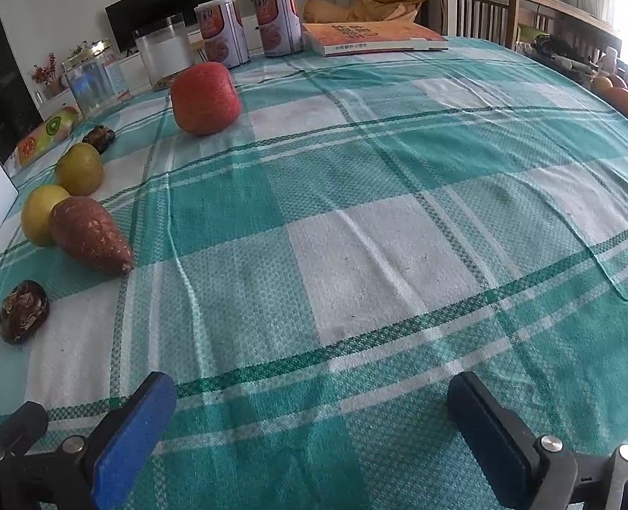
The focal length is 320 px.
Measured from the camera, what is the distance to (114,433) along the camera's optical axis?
6.5 cm

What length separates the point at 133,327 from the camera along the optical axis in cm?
14.1

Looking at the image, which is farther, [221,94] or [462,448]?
[221,94]

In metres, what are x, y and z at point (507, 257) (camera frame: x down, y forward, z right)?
(-0.001, 0.145, 0.099)

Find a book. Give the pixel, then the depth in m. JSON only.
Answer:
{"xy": [370, 36], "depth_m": 0.402}

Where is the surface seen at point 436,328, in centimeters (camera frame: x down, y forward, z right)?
(3.0, 12.6, 5.1)

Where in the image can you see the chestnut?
(24,311)

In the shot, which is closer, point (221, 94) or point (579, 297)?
point (579, 297)

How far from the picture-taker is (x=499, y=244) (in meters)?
0.151

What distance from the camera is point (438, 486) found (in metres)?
0.084

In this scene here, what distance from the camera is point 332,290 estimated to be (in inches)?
5.67

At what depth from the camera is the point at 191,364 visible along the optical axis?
0.411 ft

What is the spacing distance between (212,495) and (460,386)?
0.317 ft

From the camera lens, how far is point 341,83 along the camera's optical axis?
315mm

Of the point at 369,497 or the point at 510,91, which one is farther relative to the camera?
the point at 510,91

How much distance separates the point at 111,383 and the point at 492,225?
0.213 m

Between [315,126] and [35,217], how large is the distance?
0.233 meters

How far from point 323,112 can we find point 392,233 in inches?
6.24

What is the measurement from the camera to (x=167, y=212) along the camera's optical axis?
19.9cm
